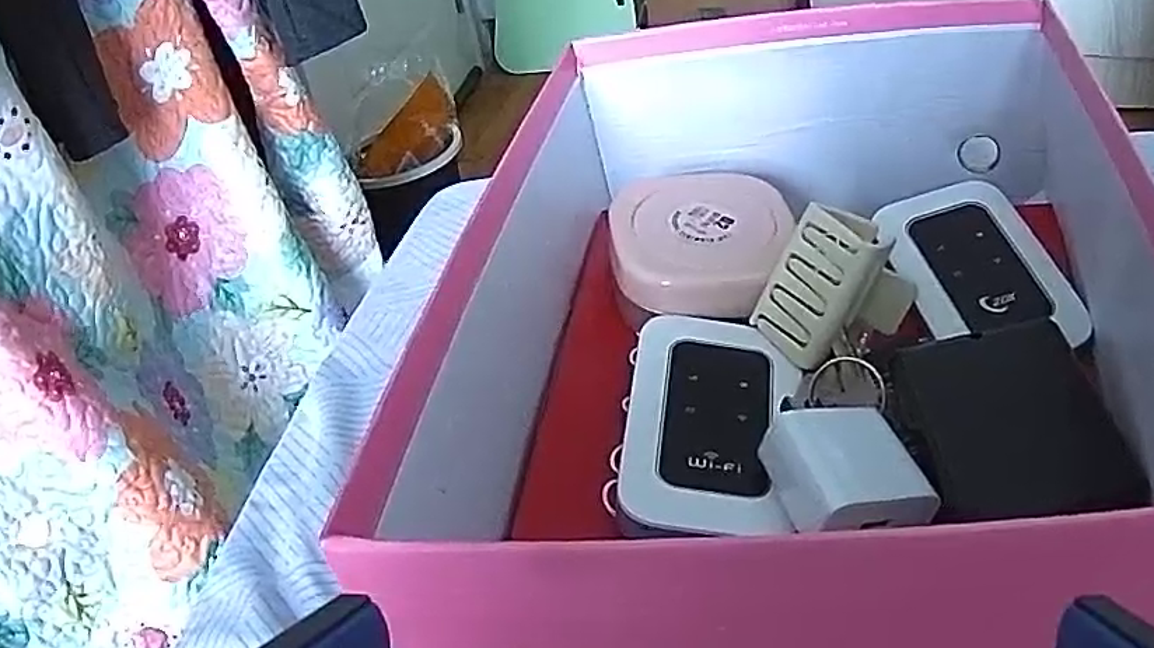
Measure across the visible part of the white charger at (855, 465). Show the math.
Actual size ≈ 4.4 cm
Edges: (767, 472), (913, 461)
Apparent size = √((913 − 767)² + (472 − 461)²) = 146 px
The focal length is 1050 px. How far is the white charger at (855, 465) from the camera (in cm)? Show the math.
Depth = focal length × actual size ÷ apparent size = 1050 × 4.4 ÷ 146 = 31.6 cm
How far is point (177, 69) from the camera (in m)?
0.974
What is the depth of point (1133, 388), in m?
0.307
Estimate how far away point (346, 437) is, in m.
0.407
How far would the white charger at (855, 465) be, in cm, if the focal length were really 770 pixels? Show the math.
Depth = focal length × actual size ÷ apparent size = 770 × 4.4 ÷ 146 = 23.2 cm
